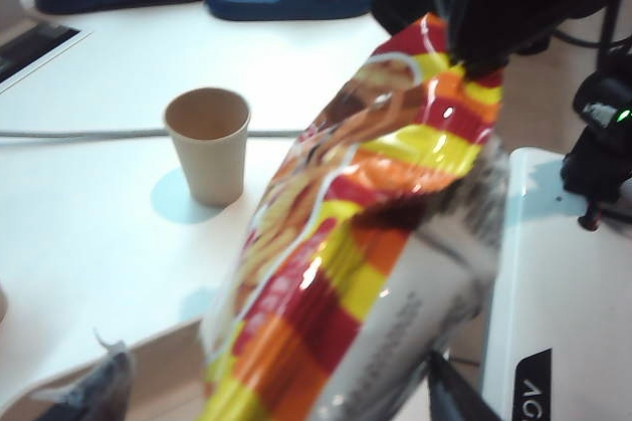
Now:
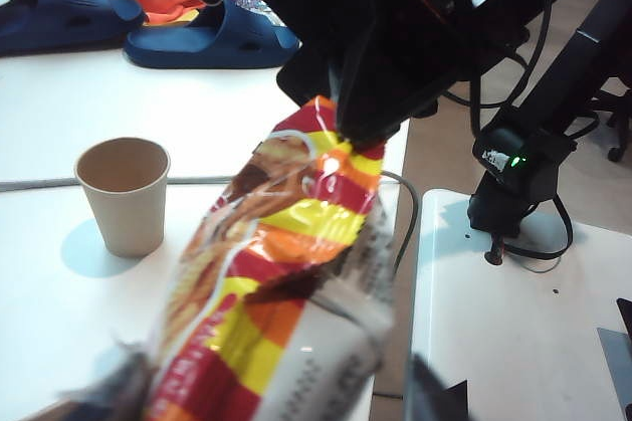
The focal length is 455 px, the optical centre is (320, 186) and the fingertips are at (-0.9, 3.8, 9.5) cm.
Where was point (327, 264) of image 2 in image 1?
[435, 195]
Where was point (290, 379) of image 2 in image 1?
[392, 310]
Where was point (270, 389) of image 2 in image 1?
[372, 316]
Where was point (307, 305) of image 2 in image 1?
[412, 238]
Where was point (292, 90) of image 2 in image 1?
[388, 19]
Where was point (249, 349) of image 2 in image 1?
[351, 273]
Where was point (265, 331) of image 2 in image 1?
[368, 257]
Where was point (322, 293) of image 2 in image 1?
[427, 227]
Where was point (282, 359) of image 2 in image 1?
[385, 288]
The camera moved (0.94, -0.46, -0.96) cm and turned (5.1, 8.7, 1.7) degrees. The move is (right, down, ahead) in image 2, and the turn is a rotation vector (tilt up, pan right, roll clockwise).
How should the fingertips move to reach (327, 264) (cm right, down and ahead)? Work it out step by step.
In image 1: (435, 195)
Lens distortion: small
Corrected for the turn = (435, 195) rotated by (-5.1, -8.7, -1.7) degrees = (365, 233)
Shift in x = 365 - 327 = 38 px
Pixels from centre = 365 - 320 = 45 px
Depth = (focal length × move right - pixels from centre × move ahead) / shift = (455 × 0.94 - 45 × (-0.96)) / 38 = (427.7 - (-43.2)) / 38 = 470.9 / 38 = 12.4 cm
Right of the camera = (x - centre x) × depth / focal length = (327 - 320) × 12.4 / 455 = 0.2 cm
Down from the camera = (y - centre y) × depth / focal length = (264 - 186) × 12.4 / 455 = 2.1 cm
From the fingertips = (right, down, depth) - fingertips = (0.2, 2.1, 12.4) - (-0.9, 3.8, 9.5) = (1.1, -1.7, 2.9) cm
Between the fingers? no
